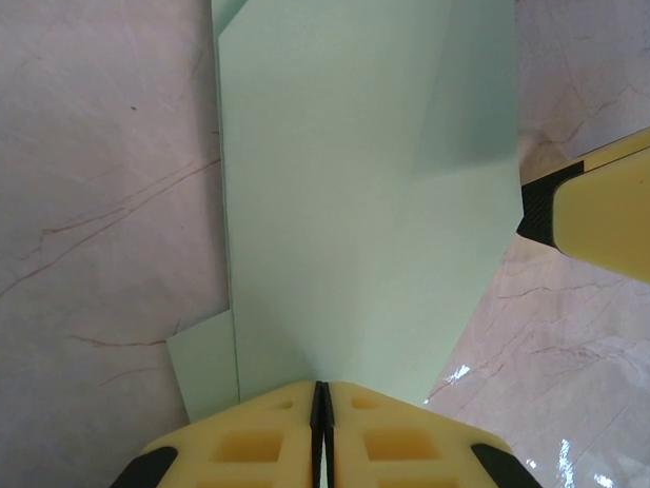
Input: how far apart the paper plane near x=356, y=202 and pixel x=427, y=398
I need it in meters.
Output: 0.063 m
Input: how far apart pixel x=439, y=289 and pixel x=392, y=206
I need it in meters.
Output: 0.030 m
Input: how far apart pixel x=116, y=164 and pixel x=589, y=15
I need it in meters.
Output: 0.163 m
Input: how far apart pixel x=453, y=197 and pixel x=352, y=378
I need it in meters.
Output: 0.055 m
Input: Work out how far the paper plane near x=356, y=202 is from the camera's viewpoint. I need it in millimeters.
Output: 95 mm
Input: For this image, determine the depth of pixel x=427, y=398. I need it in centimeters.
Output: 11.9 cm
